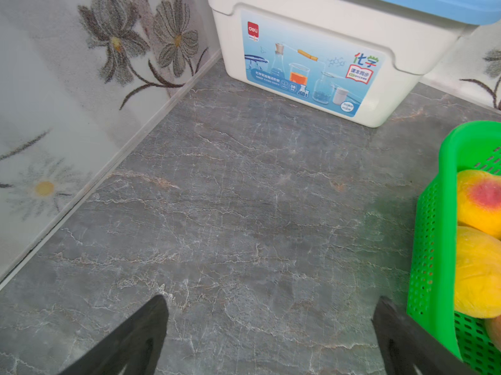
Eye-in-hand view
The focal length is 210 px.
Measured left/right from the fingertips, the yellow-orange peach at x=494, y=203 sits 225 millimeters right.
The lateral move that lines the hand up with the green basket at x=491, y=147 is 248 millimeters right.
Getting the TCP in line with the blue lid takes 156 millimeters right and 130 millimeters up.
